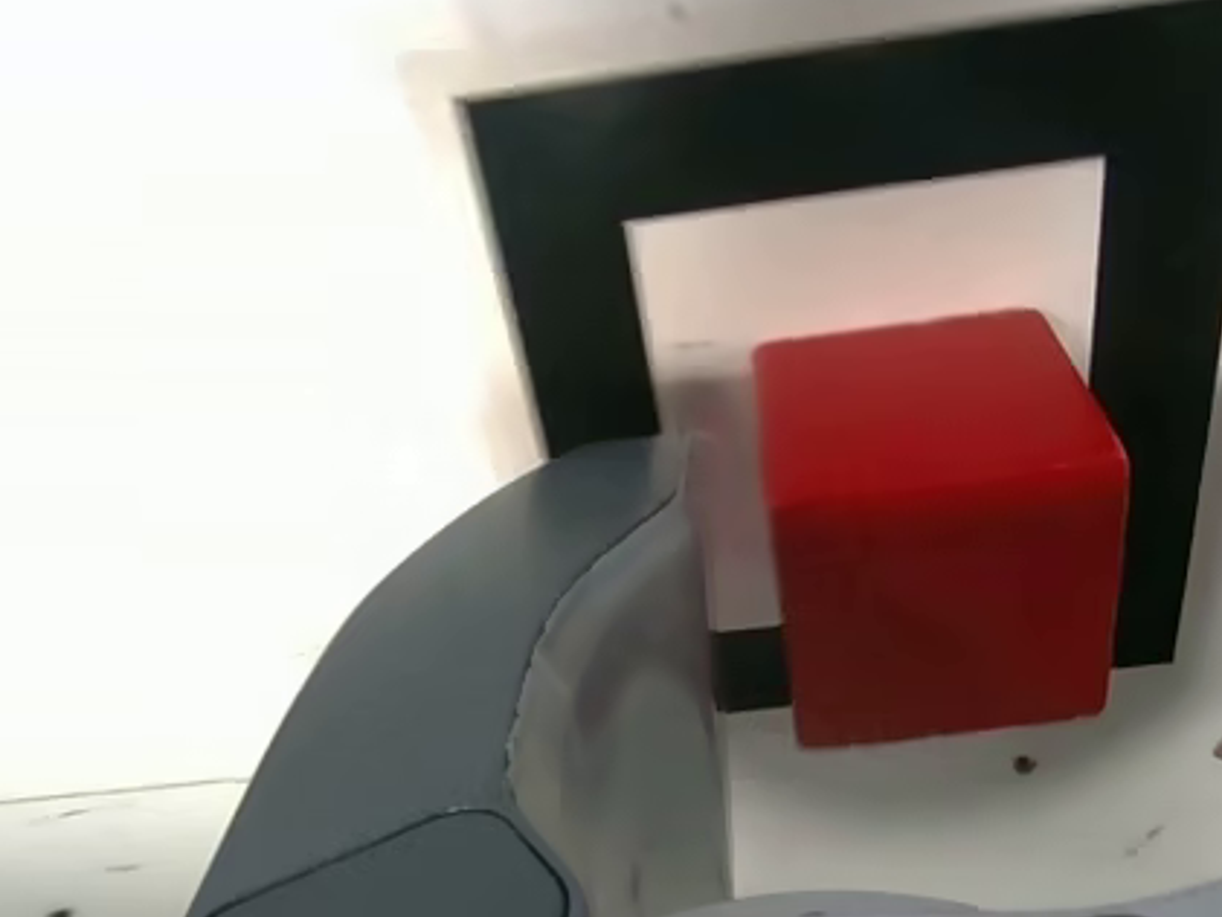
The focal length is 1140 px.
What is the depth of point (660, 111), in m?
0.139
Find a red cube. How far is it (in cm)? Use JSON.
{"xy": [947, 477], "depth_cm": 12.5}
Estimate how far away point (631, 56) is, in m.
0.135
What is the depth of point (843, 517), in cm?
12.6
